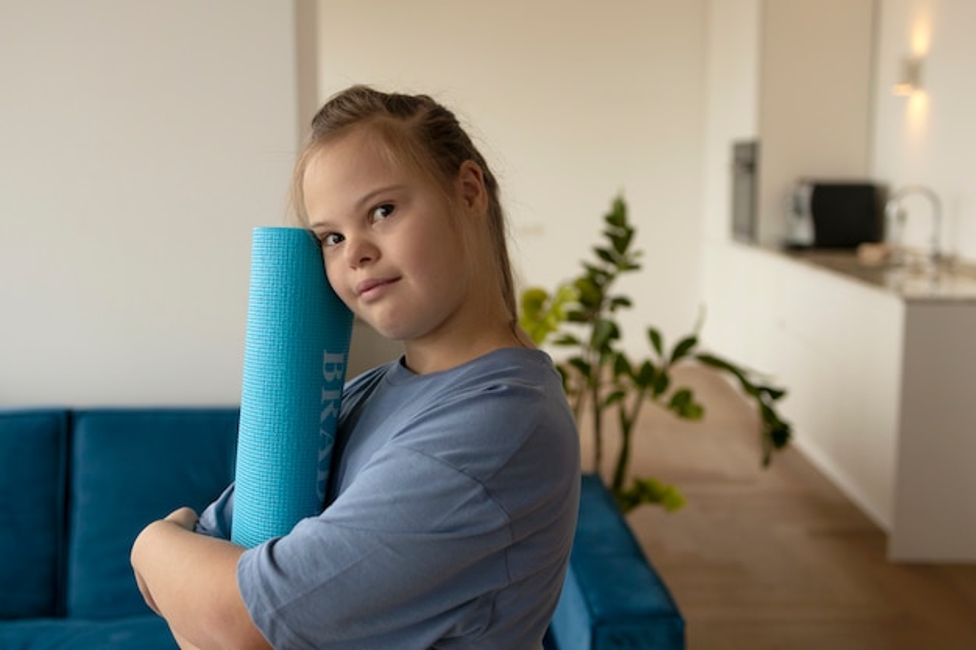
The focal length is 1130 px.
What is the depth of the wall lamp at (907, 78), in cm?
537.1
